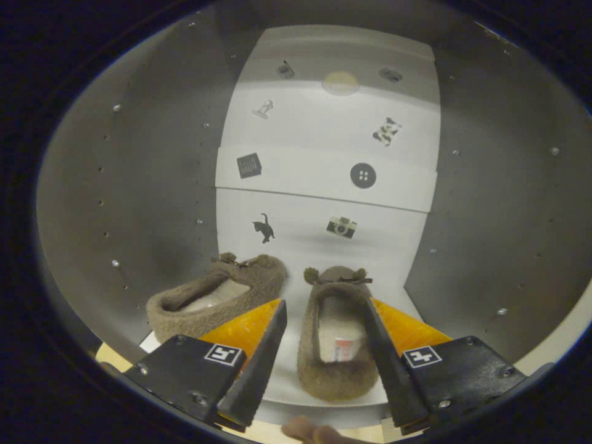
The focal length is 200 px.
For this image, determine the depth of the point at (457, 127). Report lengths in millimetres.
Approximately 180 millimetres
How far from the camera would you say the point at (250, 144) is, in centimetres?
Approximately 28.9 centimetres
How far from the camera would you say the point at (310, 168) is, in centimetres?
Approximately 28.5 centimetres
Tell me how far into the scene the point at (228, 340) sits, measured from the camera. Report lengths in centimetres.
Approximately 8.8 centimetres
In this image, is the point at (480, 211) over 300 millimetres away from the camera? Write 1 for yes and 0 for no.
0
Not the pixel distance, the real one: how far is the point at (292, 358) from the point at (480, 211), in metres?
Approximately 0.275 metres
